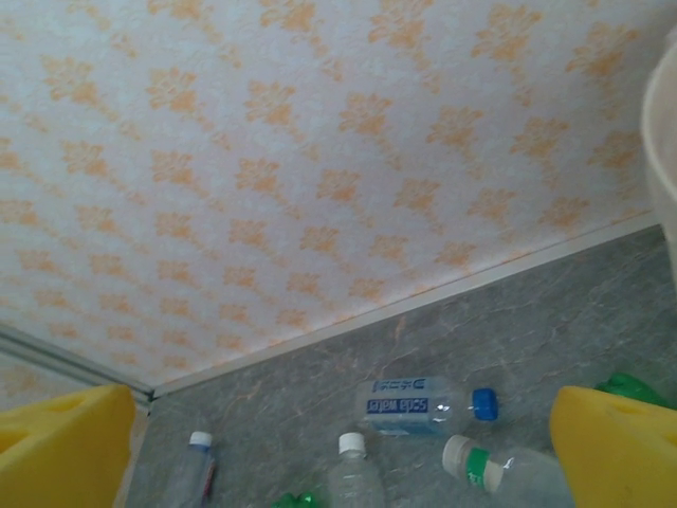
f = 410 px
Q1. Would swinging the camera left bring the blue cap at (485, 401) closer to the middle of the image?
A1. No

Q2. If someone blew on the blue cap at (485, 401) from the side facing away from the middle of the photo, which way would it drift in the image, right or left?
A2. Left

Q3. Should a stitched panorama frame go on the right or left edge to reveal more space on the side of the gripper opposite the blue-labelled bottle at (403, 406)?
A3. Left

